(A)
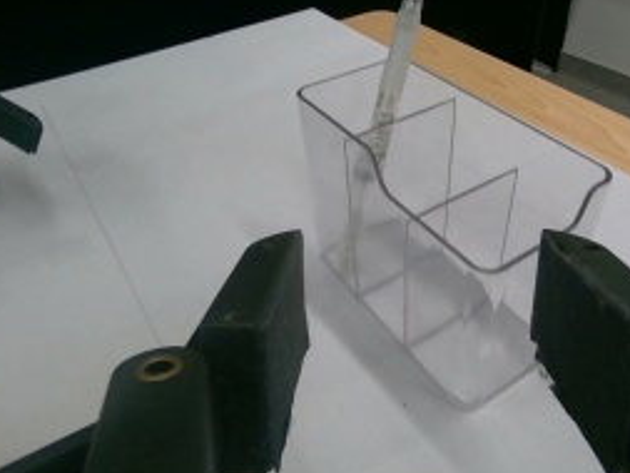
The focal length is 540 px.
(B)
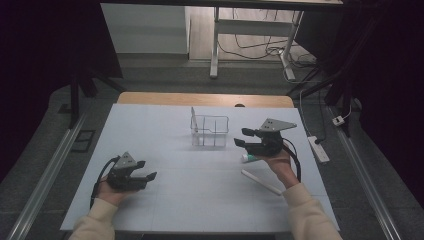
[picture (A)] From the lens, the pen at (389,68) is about 25.3 centimeters away.
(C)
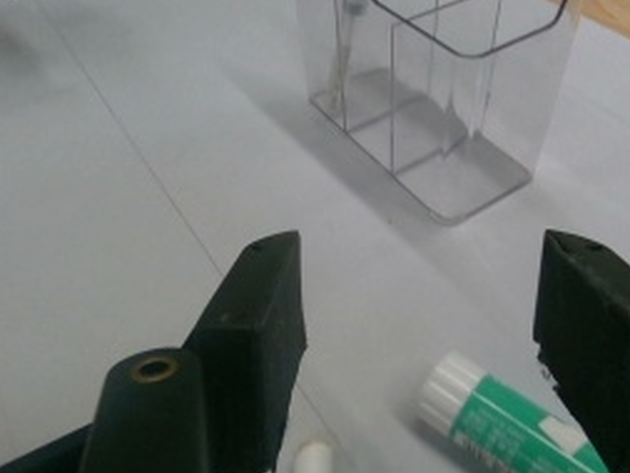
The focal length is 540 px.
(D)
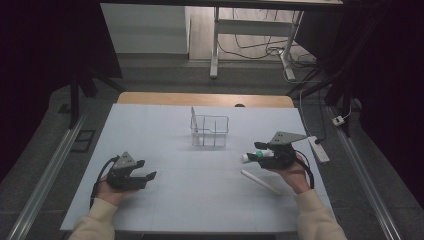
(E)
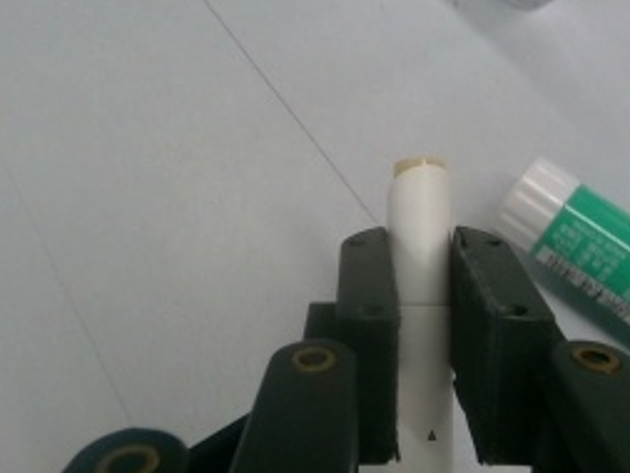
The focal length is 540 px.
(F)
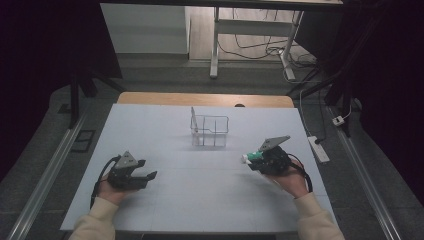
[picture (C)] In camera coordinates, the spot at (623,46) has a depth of 32.6 centimeters.
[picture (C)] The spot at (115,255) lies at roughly 25.2 centimeters from the camera.
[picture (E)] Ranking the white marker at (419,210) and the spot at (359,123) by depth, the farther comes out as the spot at (359,123).
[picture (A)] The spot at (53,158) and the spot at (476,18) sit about 122.4 centimeters from each other.
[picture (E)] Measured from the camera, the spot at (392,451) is 7.9 centimeters away.
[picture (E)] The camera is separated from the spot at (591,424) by 5.7 centimeters.
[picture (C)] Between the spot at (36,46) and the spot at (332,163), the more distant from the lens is the spot at (36,46).
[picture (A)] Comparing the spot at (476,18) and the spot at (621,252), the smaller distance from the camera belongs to the spot at (621,252).
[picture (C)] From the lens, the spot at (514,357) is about 19.6 centimeters away.
